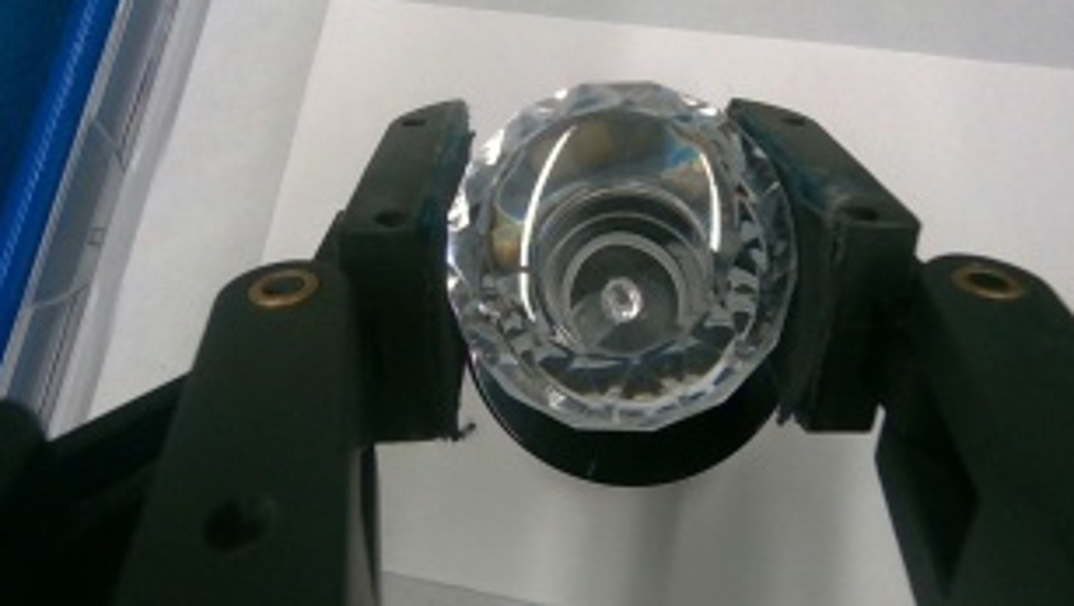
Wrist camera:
How wide is the faceted crystal knob, so I know how far to open the claw in centimetres?
=> Approximately 4.0 cm.
Seen from the camera, which is farther off, the faceted crystal knob or the small white paper near x=746, y=551?
=> It's the small white paper.
